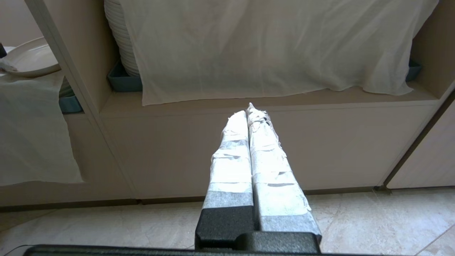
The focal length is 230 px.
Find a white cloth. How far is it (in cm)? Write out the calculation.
Pixel: (220, 48)
Opposite edges: (134, 52), (409, 52)
Apparent size = 409 - 134 = 275 px
Actual size ≈ 62.4 cm
Distance = focal length × actual size / apparent size = 230 × 62.4 / 275 = 52.2 cm
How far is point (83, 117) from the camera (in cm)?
51.7
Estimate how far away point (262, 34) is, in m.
0.50
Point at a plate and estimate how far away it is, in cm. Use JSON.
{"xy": [30, 57], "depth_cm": 56.4}
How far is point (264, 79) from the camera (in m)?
0.55
